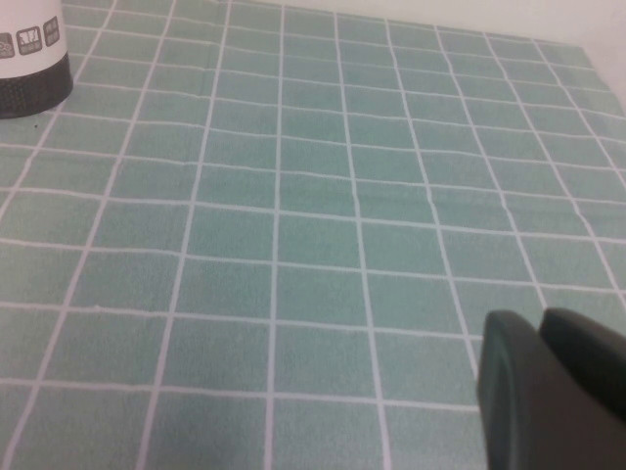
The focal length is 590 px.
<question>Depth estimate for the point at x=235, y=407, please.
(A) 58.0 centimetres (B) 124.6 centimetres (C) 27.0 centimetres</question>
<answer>C</answer>
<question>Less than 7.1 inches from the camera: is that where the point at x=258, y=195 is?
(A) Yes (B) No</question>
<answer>B</answer>
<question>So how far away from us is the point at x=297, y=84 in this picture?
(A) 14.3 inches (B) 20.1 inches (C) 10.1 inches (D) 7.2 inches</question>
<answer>B</answer>
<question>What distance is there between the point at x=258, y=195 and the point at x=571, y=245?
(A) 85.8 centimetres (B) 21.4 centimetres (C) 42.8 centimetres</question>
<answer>B</answer>
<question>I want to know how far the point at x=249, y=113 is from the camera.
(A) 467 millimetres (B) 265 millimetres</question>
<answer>A</answer>
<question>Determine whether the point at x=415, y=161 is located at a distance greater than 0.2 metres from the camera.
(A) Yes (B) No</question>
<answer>A</answer>
